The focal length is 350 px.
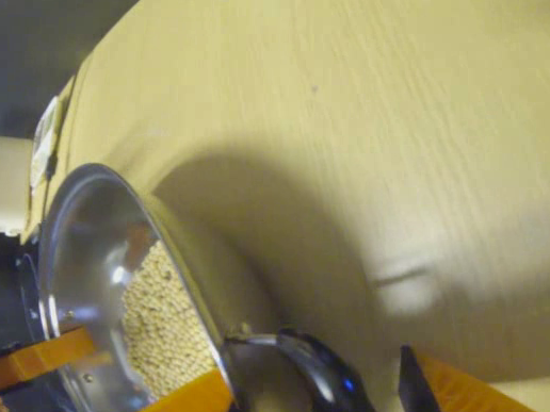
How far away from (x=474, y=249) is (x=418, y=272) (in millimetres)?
28

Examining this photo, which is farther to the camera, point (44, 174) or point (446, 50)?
point (44, 174)

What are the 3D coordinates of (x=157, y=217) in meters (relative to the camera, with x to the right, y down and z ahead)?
(-0.045, 0.005, 0.124)

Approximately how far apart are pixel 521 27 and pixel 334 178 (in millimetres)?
132

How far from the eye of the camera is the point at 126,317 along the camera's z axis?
0.267 m

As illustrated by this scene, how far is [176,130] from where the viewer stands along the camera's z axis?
0.826 feet

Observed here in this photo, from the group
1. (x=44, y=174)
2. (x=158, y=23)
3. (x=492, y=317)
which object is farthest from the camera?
(x=44, y=174)

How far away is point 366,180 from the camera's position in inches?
6.15

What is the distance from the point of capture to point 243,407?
9.1 cm

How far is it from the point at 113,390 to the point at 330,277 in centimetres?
24.4

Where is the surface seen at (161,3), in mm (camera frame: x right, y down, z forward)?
(-148, -272, 325)

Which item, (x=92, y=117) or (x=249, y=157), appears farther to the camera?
(x=92, y=117)

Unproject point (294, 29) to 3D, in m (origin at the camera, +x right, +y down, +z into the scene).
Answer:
(0.008, -0.129, 0.193)

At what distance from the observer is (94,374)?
0.243 m

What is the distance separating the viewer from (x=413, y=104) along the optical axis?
14.4 cm

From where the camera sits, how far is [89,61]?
0.450 m

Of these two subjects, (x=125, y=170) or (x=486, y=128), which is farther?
(x=125, y=170)

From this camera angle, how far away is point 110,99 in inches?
13.75

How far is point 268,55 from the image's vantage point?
203 millimetres

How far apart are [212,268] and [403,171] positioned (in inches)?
3.74

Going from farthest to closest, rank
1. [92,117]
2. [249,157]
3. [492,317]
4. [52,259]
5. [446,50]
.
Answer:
[92,117] → [52,259] → [249,157] → [446,50] → [492,317]

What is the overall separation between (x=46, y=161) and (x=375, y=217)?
538 millimetres

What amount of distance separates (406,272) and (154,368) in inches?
8.76
